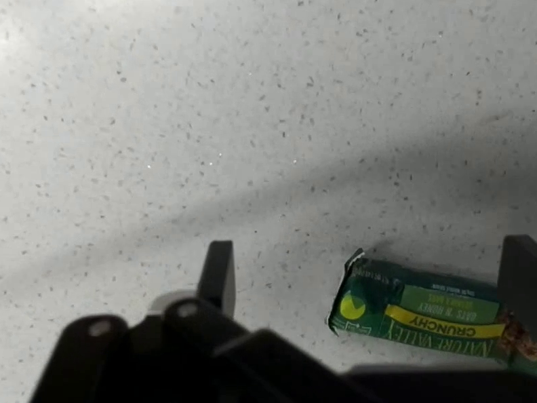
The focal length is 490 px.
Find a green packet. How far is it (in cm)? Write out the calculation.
Position in the image: (424, 309)
Edges: (436, 349), (451, 275)
Span in the image = √((451 − 436)² + (349 − 275)²) = 76 px
True span ≈ 4.2 cm
Distance = focal length × true span ÷ span in the image = 490 × 4.2 ÷ 76 = 27.1 cm
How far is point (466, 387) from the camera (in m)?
0.09
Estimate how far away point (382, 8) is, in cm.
25.1
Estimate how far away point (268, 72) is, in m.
0.26
